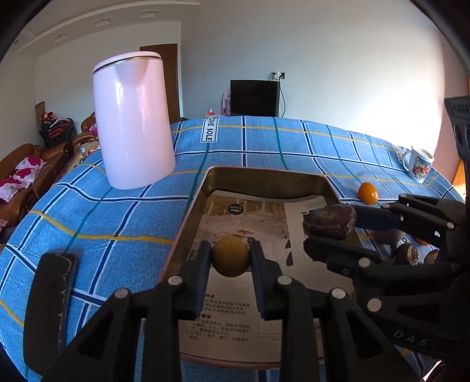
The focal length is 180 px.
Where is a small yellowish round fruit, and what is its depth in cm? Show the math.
Position in the image: (231, 256)
Opposite edges: (229, 277), (231, 235)
Span in pixels = √((231 - 229)² + (277 - 235)²) = 42 px
Real span ≈ 2.7 cm
Distance from the camera = focal length × real span / span in pixels = 180 × 2.7 / 42 = 11.6 cm
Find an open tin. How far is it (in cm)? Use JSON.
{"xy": [266, 172], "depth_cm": 21.5}
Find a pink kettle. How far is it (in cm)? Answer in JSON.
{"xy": [134, 120], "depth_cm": 21.5}
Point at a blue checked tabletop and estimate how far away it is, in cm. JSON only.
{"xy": [117, 217], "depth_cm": 20.2}
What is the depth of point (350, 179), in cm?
29.5
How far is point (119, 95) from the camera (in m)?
0.18
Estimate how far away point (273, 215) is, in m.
0.21
